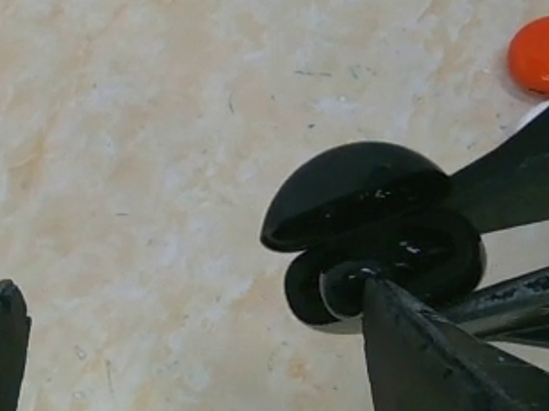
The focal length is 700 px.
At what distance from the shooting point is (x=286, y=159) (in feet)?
1.411

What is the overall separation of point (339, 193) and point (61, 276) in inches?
12.22

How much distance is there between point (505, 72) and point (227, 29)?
0.603 feet

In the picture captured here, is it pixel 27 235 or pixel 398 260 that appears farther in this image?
pixel 27 235

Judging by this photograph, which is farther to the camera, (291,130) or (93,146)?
(93,146)

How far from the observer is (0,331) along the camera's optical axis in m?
0.124

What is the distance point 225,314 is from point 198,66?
17.9cm

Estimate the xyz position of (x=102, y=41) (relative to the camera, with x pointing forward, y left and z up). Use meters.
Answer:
(0.509, 0.129, 0.123)

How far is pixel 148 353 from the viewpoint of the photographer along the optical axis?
39.6cm

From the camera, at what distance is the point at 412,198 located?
6.61 inches

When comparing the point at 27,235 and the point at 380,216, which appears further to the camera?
the point at 27,235

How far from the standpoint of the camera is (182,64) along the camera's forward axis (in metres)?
0.481

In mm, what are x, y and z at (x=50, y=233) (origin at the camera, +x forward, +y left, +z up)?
(446, 148, -19)

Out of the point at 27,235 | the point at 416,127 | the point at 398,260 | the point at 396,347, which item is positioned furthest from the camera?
the point at 27,235

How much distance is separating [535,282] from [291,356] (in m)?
0.232

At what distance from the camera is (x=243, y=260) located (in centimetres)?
40.8

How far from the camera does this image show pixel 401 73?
0.438 metres

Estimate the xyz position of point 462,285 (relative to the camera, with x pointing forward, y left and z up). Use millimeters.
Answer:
(167, -43, -19)

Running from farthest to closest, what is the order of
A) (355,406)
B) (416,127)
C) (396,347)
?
(416,127), (355,406), (396,347)

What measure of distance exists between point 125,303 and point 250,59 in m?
0.182

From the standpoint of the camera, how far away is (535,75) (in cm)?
39.8

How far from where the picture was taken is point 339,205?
16.3cm

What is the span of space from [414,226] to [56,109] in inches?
14.99
